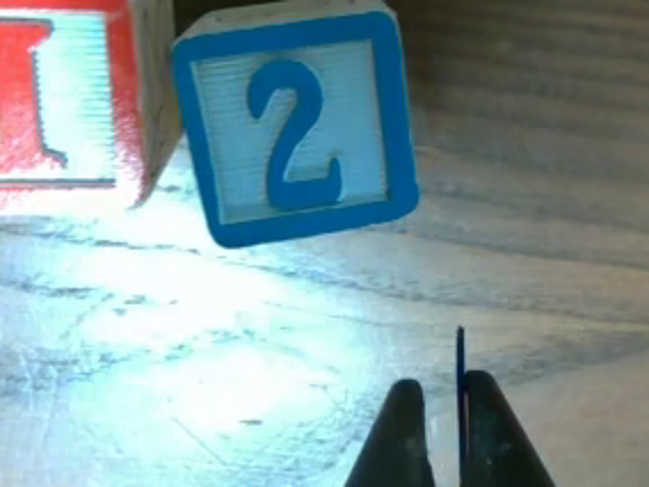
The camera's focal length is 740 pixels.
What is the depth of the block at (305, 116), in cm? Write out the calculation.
Actual size ~ 2.9 cm
Endpoints: (188, 135), (405, 101)
Size in pixels = sqrt((405 - 188)**2 + (135 - 101)**2) = 220 px
Distance from the camera = focal length * actual size / size in pixels = 740 * 2.9 / 220 = 9.8 cm
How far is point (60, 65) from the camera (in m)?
0.09
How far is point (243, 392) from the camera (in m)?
0.14
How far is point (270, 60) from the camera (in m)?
0.10
